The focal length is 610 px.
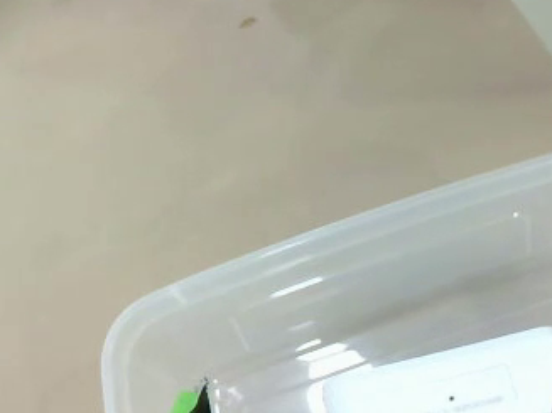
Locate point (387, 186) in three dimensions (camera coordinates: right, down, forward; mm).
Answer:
(83, -15, 451)

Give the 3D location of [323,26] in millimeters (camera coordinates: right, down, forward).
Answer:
(42, -169, 555)

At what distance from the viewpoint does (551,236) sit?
1.193ft

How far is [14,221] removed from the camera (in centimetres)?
53.3

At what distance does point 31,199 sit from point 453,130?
377 millimetres

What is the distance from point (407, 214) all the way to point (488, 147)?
157 millimetres

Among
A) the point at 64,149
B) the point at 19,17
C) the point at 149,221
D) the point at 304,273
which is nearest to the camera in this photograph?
the point at 304,273

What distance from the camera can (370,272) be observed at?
35.6cm

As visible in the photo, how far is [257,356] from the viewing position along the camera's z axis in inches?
15.66

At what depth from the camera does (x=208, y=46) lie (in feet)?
1.903

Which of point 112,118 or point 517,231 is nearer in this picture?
point 517,231

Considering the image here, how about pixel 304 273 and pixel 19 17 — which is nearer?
pixel 304 273

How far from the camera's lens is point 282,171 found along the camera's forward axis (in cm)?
48.2

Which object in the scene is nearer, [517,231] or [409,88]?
[517,231]

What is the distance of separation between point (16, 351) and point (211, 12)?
0.375m

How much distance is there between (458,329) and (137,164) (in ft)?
0.990

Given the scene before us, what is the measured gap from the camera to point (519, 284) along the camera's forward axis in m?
0.385

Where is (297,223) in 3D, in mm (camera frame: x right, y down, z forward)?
(16, 12, 453)

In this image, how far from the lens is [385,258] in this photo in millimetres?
349

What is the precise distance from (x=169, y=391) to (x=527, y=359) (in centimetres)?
21.4

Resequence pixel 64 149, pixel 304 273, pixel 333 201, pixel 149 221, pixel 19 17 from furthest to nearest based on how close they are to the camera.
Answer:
pixel 19 17 > pixel 64 149 > pixel 149 221 > pixel 333 201 > pixel 304 273

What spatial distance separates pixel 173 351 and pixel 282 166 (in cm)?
18.4

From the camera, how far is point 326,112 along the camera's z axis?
0.501 meters
